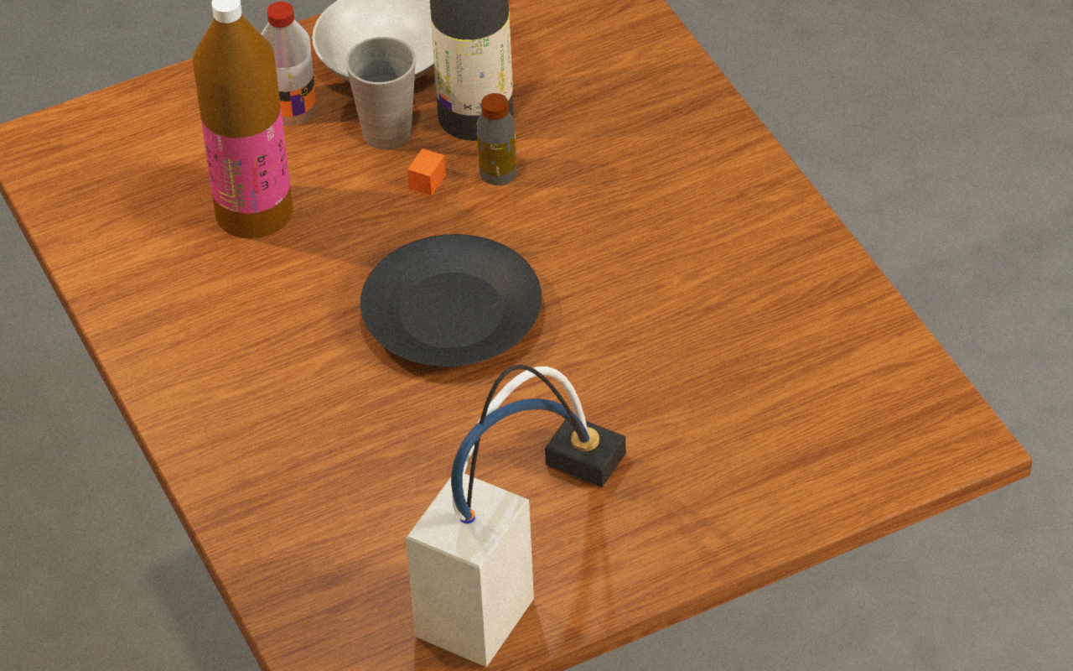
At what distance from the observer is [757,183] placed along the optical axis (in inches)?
142.08

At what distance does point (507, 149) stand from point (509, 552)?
63.9 cm

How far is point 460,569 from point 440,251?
0.569 m

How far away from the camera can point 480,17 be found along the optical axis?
3.534 meters

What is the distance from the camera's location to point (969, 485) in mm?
3302

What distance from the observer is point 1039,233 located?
475.5 centimetres

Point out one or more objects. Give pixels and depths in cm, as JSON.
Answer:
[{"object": "cup", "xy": [383, 90], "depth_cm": 358.1}]

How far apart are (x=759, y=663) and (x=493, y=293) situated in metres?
0.941

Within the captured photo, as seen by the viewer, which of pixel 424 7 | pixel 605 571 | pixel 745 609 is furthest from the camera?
pixel 745 609

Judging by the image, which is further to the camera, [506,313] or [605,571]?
[506,313]

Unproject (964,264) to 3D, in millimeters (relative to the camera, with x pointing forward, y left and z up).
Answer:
(4716, -631, 105)

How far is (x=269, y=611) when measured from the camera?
126.54 inches

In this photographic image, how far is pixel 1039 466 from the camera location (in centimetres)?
444.8

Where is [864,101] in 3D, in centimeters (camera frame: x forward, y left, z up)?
(496.1, -50.9, 36.4)

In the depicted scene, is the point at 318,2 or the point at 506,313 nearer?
the point at 506,313

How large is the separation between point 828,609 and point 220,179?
3.927 ft

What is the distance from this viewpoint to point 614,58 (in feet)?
12.328

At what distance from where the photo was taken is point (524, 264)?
137.97 inches
